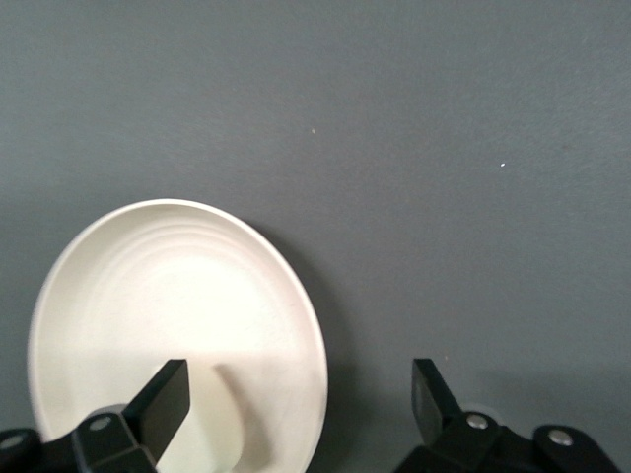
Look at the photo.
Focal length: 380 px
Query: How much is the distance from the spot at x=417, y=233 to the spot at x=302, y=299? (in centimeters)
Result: 7.5
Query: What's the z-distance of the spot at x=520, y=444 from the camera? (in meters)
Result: 0.102
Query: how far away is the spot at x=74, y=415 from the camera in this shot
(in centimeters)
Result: 24.6
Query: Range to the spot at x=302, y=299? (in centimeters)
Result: 21.1
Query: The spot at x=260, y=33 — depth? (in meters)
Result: 0.243
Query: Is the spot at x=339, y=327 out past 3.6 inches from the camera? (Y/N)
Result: Y
